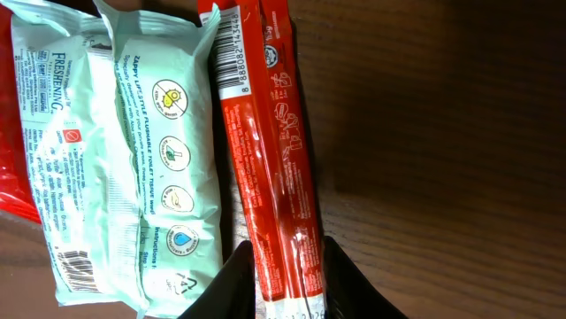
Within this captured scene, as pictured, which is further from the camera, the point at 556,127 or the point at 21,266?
the point at 21,266

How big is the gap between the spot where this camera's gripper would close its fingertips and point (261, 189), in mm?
29

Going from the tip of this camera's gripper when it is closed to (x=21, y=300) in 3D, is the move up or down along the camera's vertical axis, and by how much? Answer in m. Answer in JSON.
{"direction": "down", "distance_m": 0.042}

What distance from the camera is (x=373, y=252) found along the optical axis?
120 millimetres

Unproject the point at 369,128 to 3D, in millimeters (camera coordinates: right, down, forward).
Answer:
(34, -11, 111)

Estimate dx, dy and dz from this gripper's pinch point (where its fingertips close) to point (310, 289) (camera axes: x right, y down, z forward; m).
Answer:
(0.012, 0.018, 0.020)

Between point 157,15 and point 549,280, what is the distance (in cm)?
18.1

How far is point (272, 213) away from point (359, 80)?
6.0 centimetres

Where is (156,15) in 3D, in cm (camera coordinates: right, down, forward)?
(-4.5, -5.2, 10.3)

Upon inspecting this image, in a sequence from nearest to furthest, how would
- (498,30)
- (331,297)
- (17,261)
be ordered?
(331,297) < (498,30) < (17,261)

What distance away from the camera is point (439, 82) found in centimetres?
10.4

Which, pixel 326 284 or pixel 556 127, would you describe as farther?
pixel 556 127

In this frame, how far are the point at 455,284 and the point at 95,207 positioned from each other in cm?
14.8

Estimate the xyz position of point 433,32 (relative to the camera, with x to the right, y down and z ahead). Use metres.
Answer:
(0.055, -0.045, 0.101)

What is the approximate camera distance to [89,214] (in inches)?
4.32

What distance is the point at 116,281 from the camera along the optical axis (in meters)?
0.115

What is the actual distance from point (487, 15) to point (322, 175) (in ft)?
0.263

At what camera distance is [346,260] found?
7.5 centimetres

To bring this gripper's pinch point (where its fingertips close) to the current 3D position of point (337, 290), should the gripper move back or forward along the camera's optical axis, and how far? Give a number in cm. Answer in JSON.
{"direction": "back", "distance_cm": 2.8}

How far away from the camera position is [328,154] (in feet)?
0.378

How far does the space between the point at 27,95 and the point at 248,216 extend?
9.1 centimetres

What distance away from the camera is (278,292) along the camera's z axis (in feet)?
0.385

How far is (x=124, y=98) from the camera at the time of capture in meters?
0.099

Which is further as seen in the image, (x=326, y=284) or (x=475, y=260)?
(x=475, y=260)

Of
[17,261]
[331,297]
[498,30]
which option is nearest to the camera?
[331,297]

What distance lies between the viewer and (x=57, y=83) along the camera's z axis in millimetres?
99

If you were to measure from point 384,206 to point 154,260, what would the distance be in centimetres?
9.4
